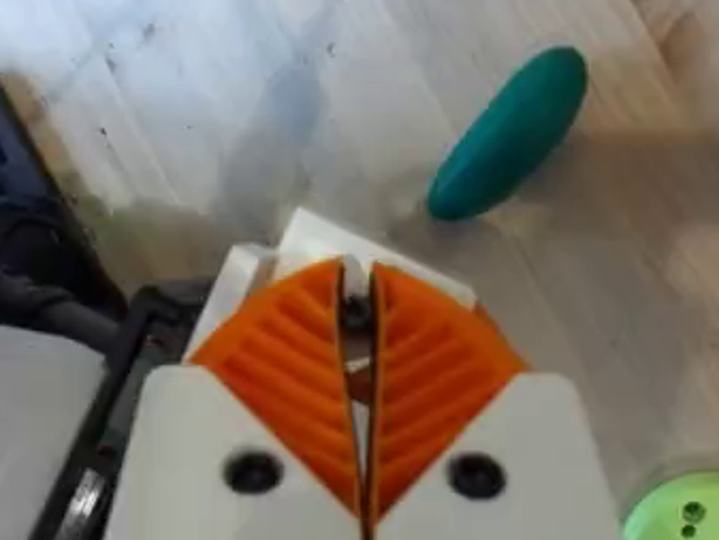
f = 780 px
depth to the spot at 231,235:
0.393 meters
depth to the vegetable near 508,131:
0.324 meters
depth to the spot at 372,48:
0.363 meters
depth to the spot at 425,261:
0.370 meters
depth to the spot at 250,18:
0.375 meters
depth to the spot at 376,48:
0.362 meters
